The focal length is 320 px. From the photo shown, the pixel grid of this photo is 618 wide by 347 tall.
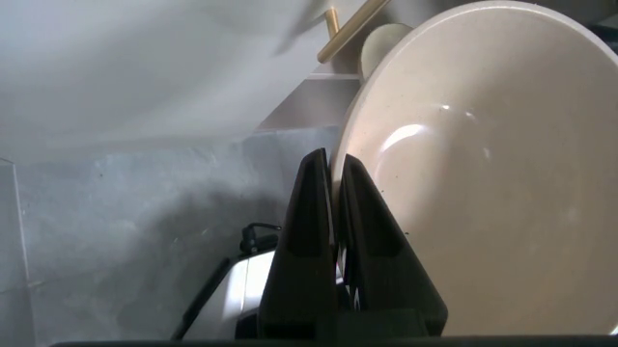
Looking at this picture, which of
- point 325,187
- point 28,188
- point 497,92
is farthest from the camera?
point 28,188

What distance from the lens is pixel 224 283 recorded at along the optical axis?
531 mm

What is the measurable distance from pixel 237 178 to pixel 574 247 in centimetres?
71.7

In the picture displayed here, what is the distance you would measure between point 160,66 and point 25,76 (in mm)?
97

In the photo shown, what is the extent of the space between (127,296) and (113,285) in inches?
1.48

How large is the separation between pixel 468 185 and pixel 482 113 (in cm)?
3.7

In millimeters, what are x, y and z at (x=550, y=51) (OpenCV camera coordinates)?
(98, -51, 124)

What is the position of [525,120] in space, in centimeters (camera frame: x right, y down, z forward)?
(10.4, -2.7, 14.9)

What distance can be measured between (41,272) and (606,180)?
82.6 cm

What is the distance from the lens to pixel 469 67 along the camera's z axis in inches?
5.36

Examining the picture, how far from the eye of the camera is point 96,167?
661 mm

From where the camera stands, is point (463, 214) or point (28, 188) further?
point (28, 188)

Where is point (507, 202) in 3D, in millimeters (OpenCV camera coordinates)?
(102, 13, 159)

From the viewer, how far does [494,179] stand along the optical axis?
0.526 feet

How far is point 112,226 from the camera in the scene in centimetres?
66.5

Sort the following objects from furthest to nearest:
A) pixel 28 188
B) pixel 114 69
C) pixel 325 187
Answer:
pixel 28 188 > pixel 114 69 > pixel 325 187

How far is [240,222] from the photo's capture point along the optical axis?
31.02 inches

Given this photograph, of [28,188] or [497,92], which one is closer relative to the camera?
[497,92]

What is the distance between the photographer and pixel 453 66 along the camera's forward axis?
134 mm

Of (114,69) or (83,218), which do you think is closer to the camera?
(114,69)

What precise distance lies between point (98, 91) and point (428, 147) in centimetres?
30.2

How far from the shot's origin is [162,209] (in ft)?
2.335

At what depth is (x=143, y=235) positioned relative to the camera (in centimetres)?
69.0
